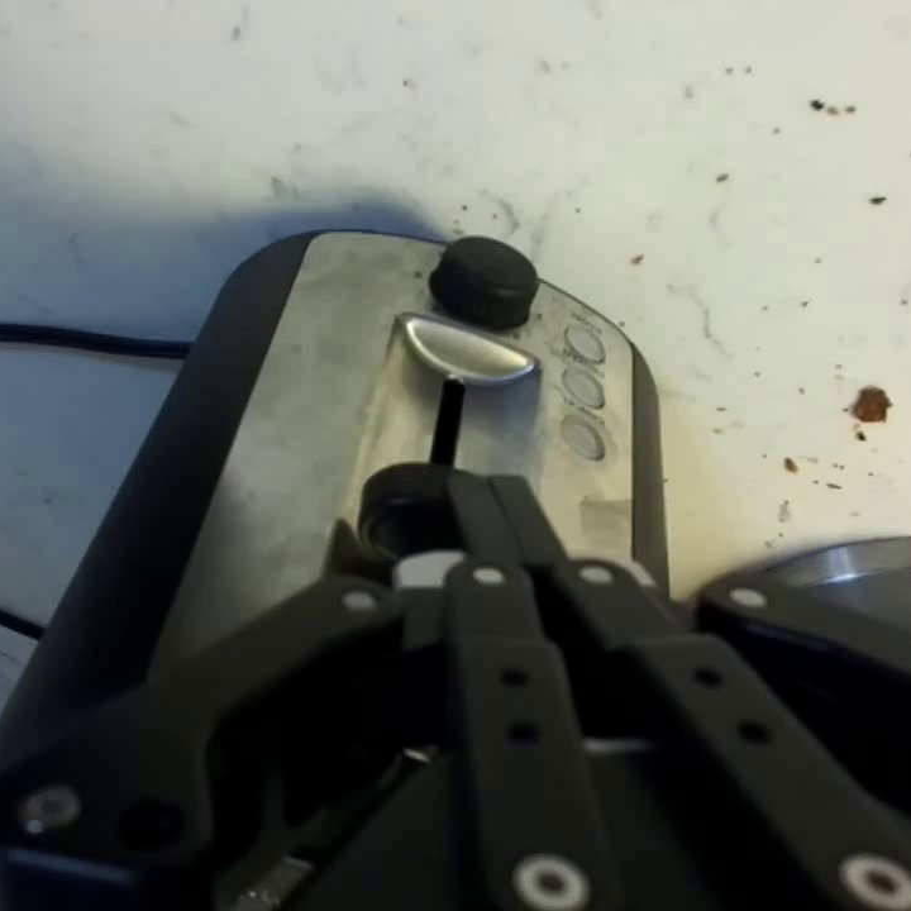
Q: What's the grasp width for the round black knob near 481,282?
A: roughly 1.0 inches
